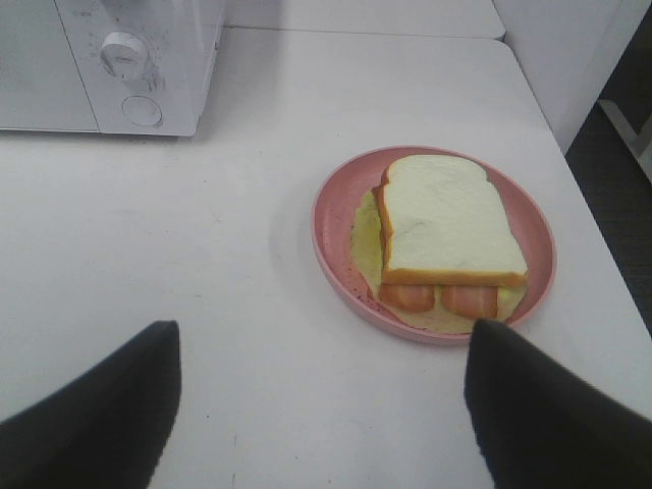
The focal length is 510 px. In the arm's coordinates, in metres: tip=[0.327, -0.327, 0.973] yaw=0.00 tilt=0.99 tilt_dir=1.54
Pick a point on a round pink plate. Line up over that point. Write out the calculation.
Round pink plate: at (336, 239)
Where the gripper would land: below the picture
Offset right in the picture ≈ 0.029 m
Offset up in the picture ≈ 0.205 m
Picture right, in the arm's axes = (cos(yaw), sin(yaw)) = (cos(0.00), sin(0.00)) = (1.000, 0.000)
Picture up, in the arm's axes = (-sin(yaw), cos(yaw)) = (0.000, 1.000)
Move = offset right × picture right + offset up × picture up = 0.029 × (1.000, 0.000) + 0.205 × (0.000, 1.000) = (0.029, 0.205) m
New position = tip + move = (0.327, -0.327) + (0.029, 0.205) = (0.356, -0.122) m
Distance to move = √(0.029² + 0.205²) = 0.207 m
Lined up before moving (within 0.02 m)? 0.207 ≥ 0.02, so no
